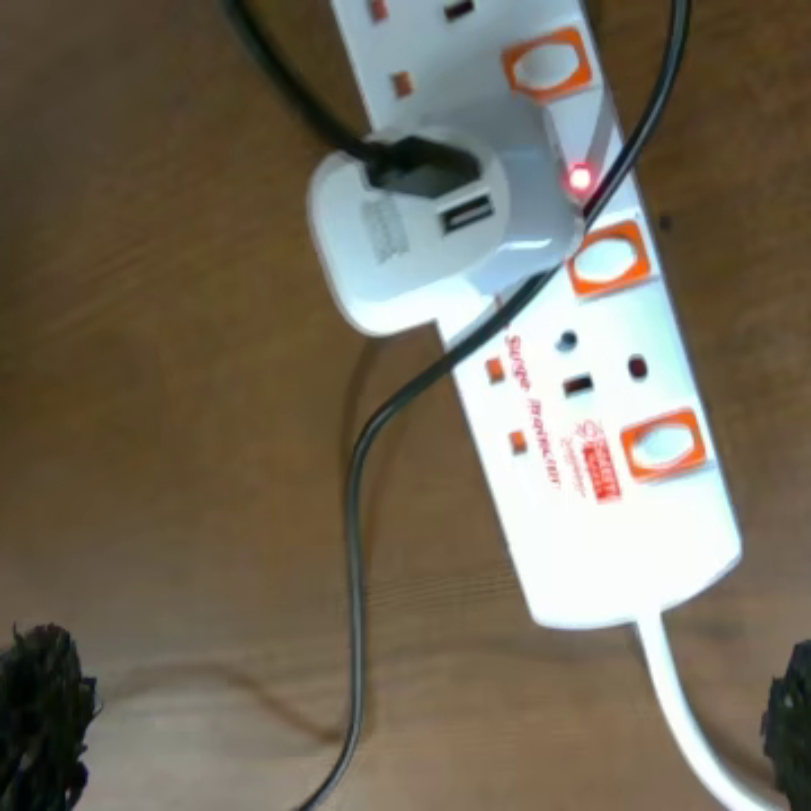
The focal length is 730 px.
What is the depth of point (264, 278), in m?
0.266
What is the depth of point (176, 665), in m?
0.316
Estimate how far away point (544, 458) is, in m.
0.215
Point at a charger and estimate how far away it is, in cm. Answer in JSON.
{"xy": [426, 226], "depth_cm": 17.9}
